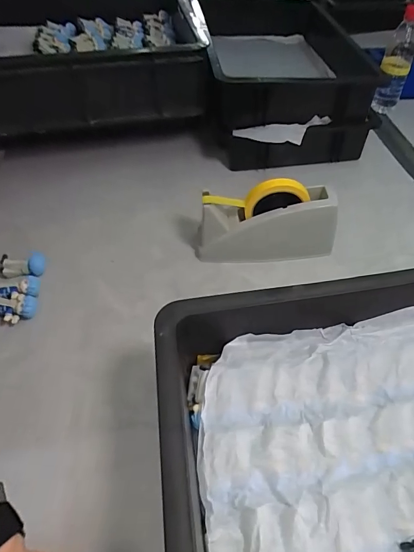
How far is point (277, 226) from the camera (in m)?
0.543
